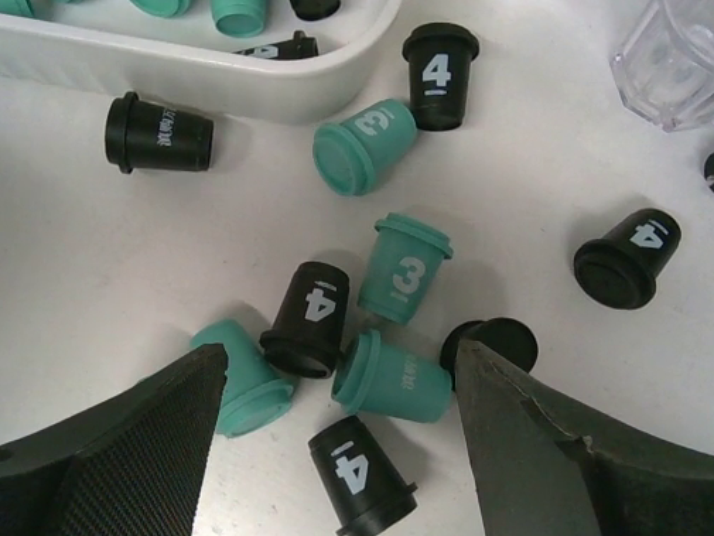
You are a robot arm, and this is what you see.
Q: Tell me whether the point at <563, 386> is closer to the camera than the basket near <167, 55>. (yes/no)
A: no
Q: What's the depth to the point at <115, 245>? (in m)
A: 0.258 m
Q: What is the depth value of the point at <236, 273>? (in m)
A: 0.258 m
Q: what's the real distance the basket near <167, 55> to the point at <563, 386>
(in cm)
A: 21.9 cm
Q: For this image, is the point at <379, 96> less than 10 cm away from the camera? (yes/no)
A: no
